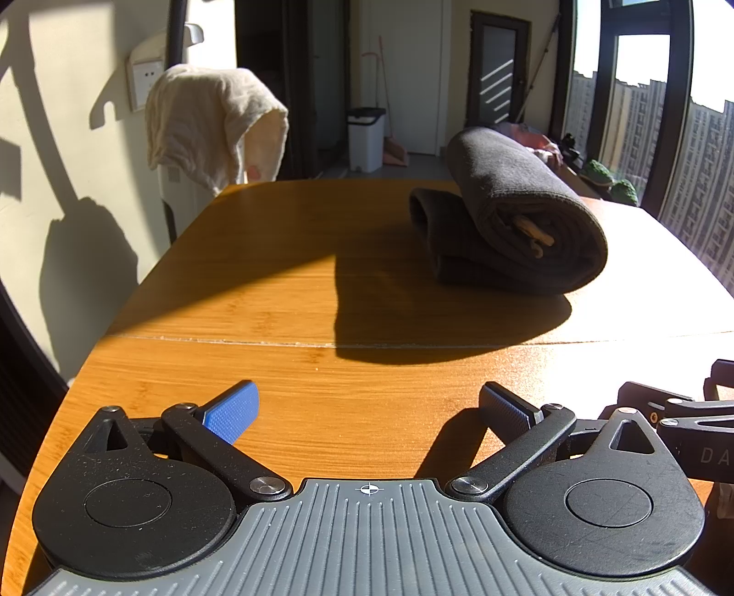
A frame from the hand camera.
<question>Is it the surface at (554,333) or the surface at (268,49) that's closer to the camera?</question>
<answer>the surface at (554,333)</answer>
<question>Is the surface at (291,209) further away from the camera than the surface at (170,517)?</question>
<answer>yes</answer>
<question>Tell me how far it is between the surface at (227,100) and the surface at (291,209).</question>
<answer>roughly 19.3 centimetres</answer>
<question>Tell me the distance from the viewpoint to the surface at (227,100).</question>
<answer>roughly 34.7 centimetres</answer>
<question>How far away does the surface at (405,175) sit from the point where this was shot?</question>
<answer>roughly 198.2 centimetres</answer>
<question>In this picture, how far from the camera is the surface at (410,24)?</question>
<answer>roughly 175.3 centimetres</answer>
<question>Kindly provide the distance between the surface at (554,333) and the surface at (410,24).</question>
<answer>roughly 248.4 centimetres</answer>
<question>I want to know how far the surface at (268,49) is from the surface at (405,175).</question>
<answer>roughly 110.0 centimetres</answer>
